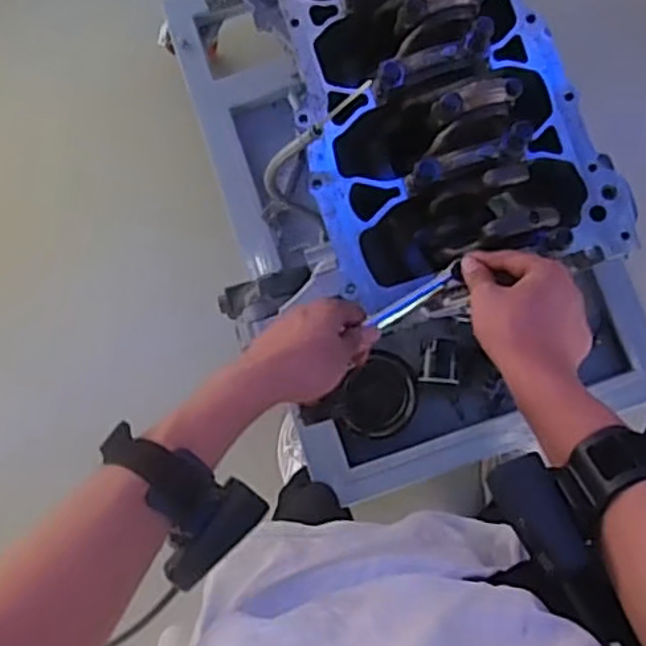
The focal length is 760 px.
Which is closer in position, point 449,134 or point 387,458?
point 449,134

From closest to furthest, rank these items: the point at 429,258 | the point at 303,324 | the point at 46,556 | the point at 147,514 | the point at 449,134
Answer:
the point at 46,556
the point at 147,514
the point at 303,324
the point at 449,134
the point at 429,258

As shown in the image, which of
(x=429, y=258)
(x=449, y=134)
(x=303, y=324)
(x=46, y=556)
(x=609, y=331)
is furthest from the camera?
(x=609, y=331)

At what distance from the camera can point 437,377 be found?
4.021 ft

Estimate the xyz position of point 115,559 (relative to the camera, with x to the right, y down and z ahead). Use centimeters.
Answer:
(-11.1, 12.6, 42.1)

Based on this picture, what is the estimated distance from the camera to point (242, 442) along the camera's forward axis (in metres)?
1.384

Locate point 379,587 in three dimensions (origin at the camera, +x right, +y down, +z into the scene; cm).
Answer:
(3.2, 14.8, 44.2)

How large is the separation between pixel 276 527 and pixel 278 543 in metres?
0.034

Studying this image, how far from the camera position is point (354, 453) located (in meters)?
1.233

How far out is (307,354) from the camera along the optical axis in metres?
0.508

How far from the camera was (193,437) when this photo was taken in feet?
1.501

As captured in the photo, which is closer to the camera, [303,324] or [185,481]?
[185,481]

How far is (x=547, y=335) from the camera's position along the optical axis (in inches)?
19.83

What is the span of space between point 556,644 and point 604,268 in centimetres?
93.4

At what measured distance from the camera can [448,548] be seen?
0.501 m

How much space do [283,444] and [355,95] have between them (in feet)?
2.721

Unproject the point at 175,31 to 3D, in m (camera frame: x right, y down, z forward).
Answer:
(-0.260, -0.515, 1.303)

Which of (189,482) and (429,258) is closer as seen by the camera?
(189,482)

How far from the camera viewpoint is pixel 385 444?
1.234 meters

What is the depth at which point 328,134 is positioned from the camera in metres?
0.645

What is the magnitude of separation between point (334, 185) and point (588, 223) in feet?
0.711

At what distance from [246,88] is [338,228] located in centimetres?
72.8

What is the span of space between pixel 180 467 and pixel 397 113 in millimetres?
368
